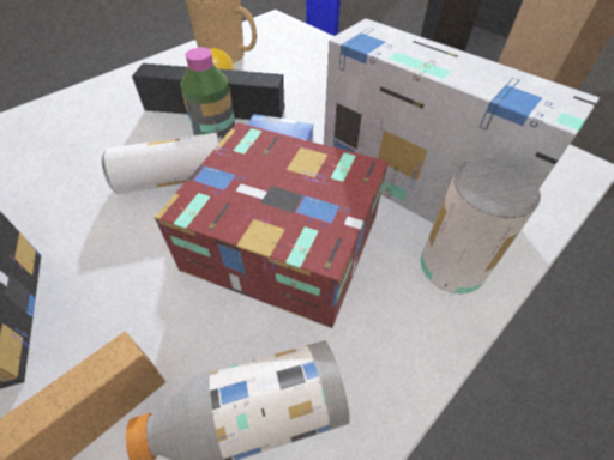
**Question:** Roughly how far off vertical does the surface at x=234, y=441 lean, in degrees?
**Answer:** roughly 39 degrees

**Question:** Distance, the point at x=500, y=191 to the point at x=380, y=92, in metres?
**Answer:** roughly 0.150m

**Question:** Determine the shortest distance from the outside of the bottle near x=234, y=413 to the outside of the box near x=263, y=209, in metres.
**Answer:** roughly 0.029m

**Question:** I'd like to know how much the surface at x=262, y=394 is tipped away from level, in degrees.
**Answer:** roughly 6 degrees

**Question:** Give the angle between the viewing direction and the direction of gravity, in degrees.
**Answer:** roughly 39 degrees

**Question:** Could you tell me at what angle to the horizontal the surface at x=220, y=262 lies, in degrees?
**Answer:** roughly 90 degrees

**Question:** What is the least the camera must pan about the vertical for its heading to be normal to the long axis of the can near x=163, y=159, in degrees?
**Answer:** roughly 15 degrees

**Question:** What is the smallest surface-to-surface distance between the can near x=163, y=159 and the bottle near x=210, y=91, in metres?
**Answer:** roughly 0.018m

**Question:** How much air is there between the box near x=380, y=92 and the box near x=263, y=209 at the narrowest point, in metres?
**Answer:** roughly 0.033m

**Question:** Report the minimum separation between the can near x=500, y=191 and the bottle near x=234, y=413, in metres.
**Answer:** roughly 0.134m

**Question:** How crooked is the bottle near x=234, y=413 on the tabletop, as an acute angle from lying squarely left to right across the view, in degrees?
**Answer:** roughly 16 degrees

